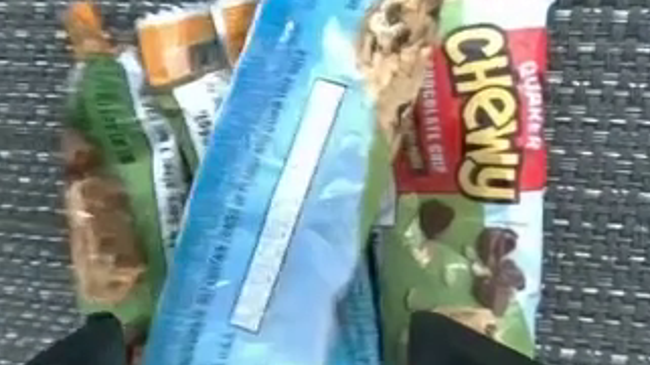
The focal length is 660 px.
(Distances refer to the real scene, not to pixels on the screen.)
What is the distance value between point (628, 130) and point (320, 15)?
7.2 centimetres

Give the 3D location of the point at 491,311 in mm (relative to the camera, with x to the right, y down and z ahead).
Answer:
(32, 25, 133)

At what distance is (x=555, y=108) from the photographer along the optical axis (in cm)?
14.8

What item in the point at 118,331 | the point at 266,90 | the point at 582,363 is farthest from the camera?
the point at 582,363

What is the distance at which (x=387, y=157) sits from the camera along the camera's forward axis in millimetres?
118

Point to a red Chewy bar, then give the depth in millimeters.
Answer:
(476, 140), 132 millimeters

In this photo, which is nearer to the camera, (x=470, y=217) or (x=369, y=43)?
(x=369, y=43)

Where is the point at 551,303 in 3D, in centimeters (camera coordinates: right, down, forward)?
(4.9, 2.7, 15.4)

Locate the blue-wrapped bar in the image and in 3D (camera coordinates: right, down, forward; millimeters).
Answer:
(274, 260), at (-9, 14, 115)

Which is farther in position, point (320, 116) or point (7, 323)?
point (7, 323)

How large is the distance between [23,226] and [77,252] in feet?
0.12

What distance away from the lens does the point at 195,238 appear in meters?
0.12

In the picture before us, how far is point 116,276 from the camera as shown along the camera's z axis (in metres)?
0.14

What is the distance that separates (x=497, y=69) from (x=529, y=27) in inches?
0.40

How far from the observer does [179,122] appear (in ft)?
0.42

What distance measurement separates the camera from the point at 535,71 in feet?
0.44

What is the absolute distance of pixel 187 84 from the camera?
0.13 metres

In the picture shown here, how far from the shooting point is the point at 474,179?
0.437 ft

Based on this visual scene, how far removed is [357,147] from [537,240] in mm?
44
